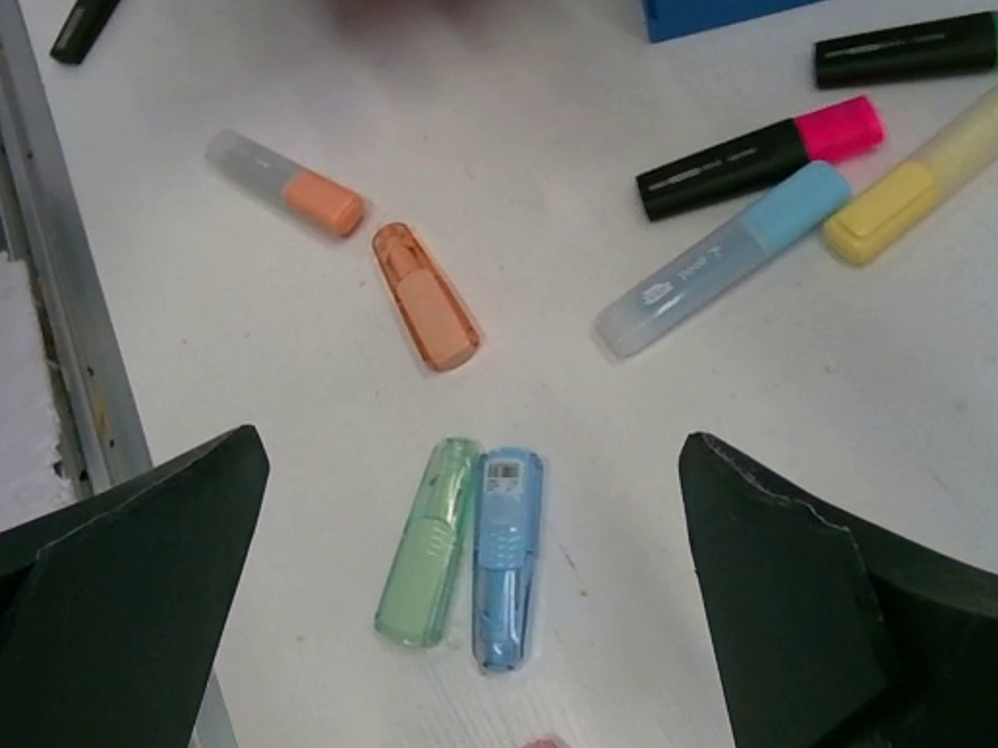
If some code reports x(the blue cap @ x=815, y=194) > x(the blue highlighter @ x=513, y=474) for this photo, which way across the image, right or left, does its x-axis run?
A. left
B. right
B.
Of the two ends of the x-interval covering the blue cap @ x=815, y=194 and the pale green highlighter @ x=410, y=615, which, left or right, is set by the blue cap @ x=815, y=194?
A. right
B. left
A.
